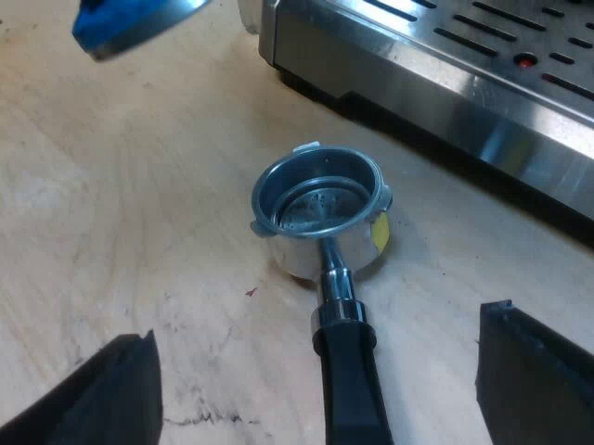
| est. distance the espresso machine near (436,65) to point (374,72) (m) | 0.035 |
| depth of the espresso machine near (436,65) (m) | 0.274 |
| distance from point (506,229) to point (548,140) (m) | 0.051 |
| which nearer point (281,104) or point (548,140) | point (548,140) |
| farther from camera (point (184,29) vs point (510,44)) | point (184,29) |
| point (506,229) z distance from camera (m) | 0.275 |
| point (426,256) depth estimate (m) | 0.271 |
| direct distance point (184,29)–point (510,44) (m) | 0.249 |
